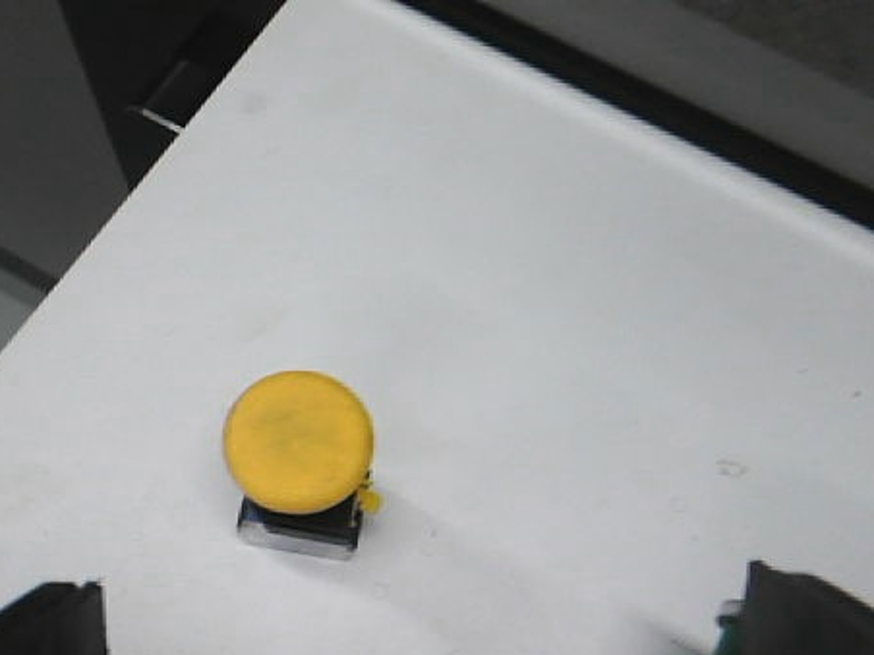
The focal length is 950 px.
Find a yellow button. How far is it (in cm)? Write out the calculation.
Location: (298, 429)
Opposite edges: (225, 442), (372, 442)
Span in the image = 372 − 225 = 147 px
Real span ≈ 3.6 cm
Depth = focal length × real span / span in the image = 950 × 3.6 / 147 = 23.3 cm
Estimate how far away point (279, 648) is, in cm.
29.0
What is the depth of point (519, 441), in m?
0.320
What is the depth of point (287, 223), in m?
0.344
